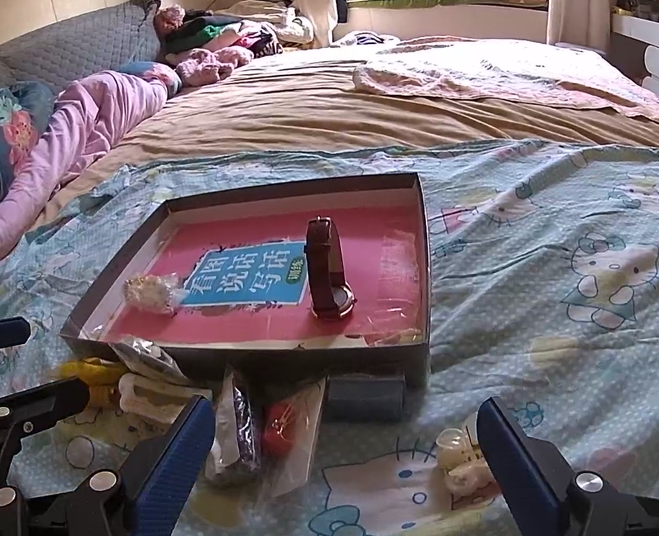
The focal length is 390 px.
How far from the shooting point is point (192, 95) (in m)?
1.303

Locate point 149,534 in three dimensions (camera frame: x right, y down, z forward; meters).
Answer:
(-0.040, 0.057, 0.062)

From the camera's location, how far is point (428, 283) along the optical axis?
0.817ft

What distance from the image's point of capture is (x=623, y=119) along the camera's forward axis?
0.549 meters

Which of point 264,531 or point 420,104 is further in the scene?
point 420,104

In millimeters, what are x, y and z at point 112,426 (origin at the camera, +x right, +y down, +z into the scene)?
(-166, 114, 239)

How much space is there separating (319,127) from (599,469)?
0.658 metres

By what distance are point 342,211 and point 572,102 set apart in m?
0.601

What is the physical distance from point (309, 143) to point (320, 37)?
2.091 m

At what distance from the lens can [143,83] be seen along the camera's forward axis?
1.109 metres

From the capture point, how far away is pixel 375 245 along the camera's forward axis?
1.160 feet

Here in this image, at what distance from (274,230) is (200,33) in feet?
6.564

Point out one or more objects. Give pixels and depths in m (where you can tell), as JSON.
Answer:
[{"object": "small grey-blue box", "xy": [365, 394], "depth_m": 0.207}, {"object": "shallow dark box", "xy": [421, 284]}, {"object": "small cream clip", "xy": [463, 457], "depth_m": 0.171}, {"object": "Hello Kitty sheet", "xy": [601, 328], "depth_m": 0.227}, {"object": "brown-strap watch", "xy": [328, 272], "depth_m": 0.257}]

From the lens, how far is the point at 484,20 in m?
2.169

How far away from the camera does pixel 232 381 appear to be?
0.227 metres

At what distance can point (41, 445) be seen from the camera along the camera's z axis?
22.4 centimetres

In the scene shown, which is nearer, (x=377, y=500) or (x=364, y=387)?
(x=377, y=500)

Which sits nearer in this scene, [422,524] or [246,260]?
[422,524]
